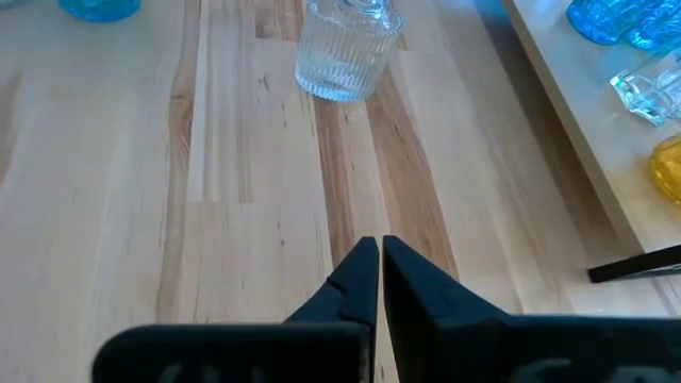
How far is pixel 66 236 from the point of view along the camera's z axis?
0.607 feet

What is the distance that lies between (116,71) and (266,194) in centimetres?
13.9

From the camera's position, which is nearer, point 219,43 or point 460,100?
point 219,43

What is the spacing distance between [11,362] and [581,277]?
1.156 ft

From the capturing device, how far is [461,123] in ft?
1.013

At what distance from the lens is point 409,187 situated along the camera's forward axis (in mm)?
261

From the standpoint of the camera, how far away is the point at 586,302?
10.06 inches

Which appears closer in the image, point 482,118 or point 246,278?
point 246,278

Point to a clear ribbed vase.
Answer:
(346, 53)

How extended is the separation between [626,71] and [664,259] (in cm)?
21.2

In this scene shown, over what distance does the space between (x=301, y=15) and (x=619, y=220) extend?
1.021ft

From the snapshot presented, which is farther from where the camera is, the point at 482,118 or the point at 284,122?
the point at 482,118

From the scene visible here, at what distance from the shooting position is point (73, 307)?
17.2 centimetres

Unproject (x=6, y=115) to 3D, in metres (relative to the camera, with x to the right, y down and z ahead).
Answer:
(-0.205, -0.046, 0.206)

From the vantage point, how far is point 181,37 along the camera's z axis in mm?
269

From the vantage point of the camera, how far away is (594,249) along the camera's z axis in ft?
0.923

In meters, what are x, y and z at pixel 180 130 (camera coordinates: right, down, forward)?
(-0.113, -0.041, 0.233)

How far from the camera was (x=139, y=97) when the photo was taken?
0.773ft
